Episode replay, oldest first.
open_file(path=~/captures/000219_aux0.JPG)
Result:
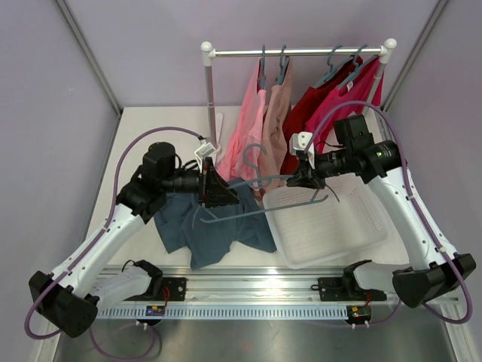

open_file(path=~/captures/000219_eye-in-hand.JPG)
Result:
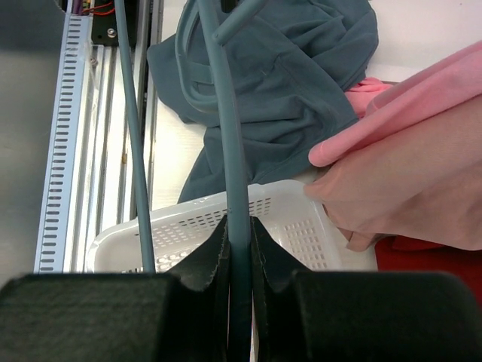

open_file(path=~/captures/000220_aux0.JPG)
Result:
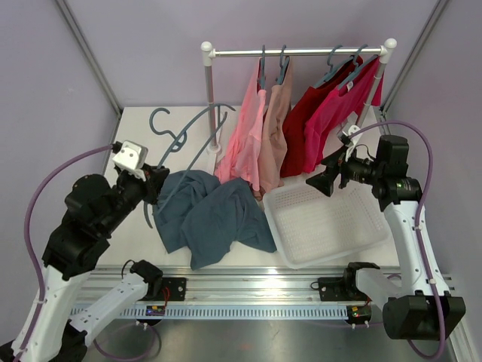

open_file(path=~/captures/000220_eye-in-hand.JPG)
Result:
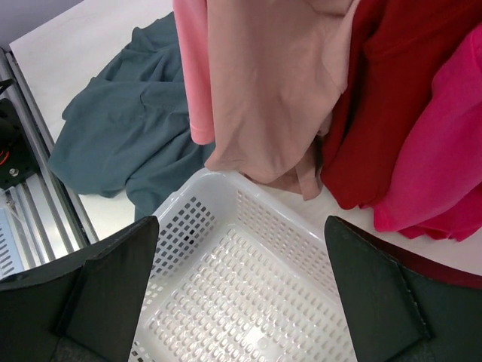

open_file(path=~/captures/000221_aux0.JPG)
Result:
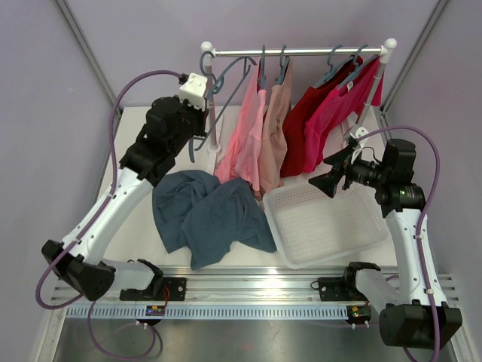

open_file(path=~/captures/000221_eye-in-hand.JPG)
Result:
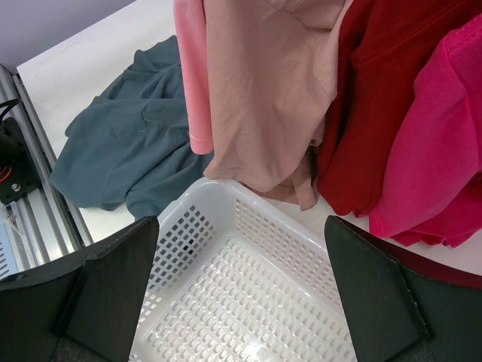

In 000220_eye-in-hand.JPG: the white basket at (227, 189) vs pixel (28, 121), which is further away pixel (28, 121)
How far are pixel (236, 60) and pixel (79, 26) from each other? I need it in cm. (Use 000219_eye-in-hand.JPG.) about 27.9 cm
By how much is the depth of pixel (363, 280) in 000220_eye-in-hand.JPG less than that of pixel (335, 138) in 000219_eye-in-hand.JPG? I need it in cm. 16.7 cm
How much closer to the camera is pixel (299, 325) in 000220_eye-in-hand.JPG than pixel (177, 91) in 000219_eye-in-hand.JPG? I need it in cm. 5.9 cm
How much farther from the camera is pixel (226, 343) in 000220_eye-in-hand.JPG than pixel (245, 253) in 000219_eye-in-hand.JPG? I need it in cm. 26.3 cm
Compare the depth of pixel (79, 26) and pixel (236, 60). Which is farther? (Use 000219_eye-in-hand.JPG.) pixel (79, 26)
